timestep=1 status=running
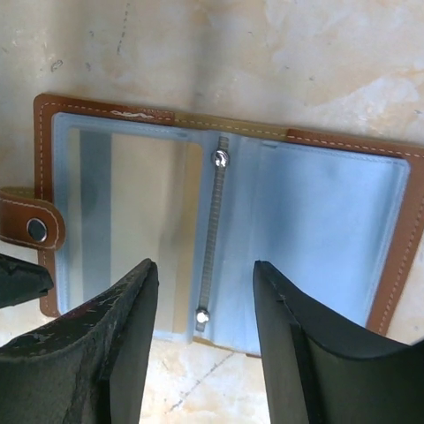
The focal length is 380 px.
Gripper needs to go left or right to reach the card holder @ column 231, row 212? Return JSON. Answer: {"answer": "right"}
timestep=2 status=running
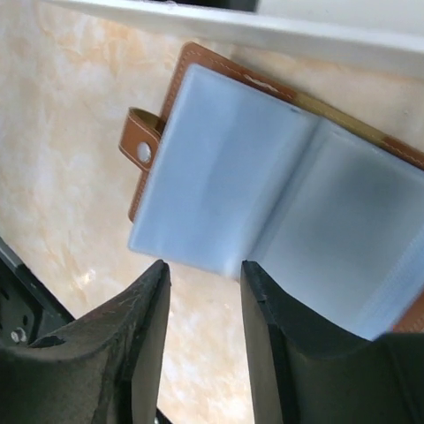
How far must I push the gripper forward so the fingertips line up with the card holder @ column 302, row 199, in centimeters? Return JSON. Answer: {"answer_cm": 3.7}
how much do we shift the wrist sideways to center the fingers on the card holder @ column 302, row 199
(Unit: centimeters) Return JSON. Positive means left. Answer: {"left_cm": -4.3}
